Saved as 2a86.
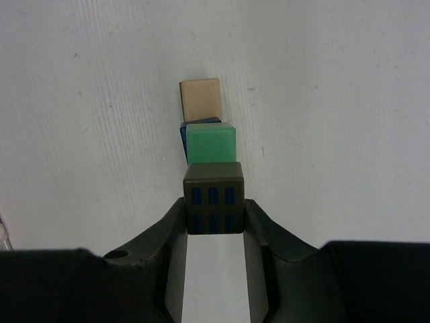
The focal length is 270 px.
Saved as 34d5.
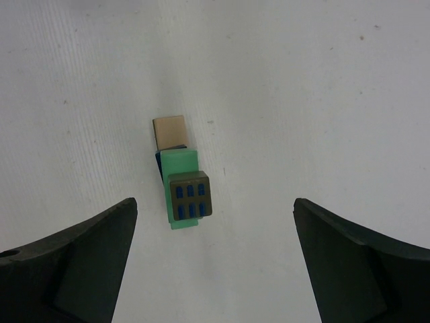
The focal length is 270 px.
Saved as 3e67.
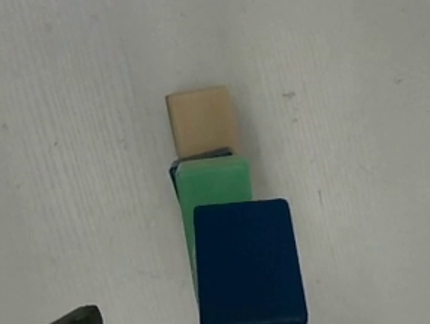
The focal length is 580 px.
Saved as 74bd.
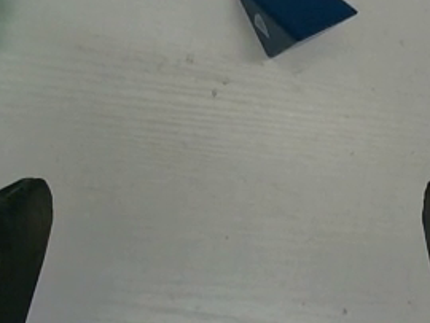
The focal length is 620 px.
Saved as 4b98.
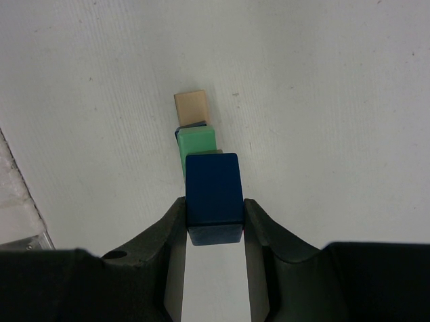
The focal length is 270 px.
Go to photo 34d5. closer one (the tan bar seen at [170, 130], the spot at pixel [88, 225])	The spot at pixel [88, 225]
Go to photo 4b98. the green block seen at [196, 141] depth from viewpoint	8.3 inches
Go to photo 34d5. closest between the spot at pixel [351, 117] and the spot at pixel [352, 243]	The spot at pixel [352, 243]
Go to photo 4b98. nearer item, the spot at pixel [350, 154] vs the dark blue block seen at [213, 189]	The dark blue block seen at [213, 189]
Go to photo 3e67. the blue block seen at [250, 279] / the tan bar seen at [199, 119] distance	5.5 inches
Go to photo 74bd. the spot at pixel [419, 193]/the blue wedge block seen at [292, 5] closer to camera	The blue wedge block seen at [292, 5]
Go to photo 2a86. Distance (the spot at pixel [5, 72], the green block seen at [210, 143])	8.0 inches
